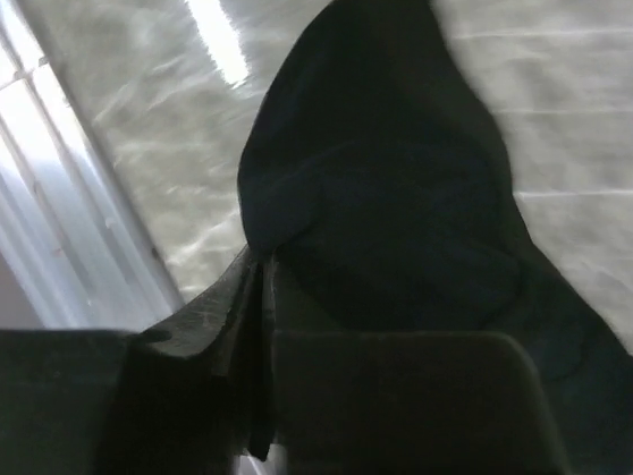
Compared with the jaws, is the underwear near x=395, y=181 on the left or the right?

Right.

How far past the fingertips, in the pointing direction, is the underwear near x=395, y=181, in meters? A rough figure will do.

Approximately 0.06 meters.

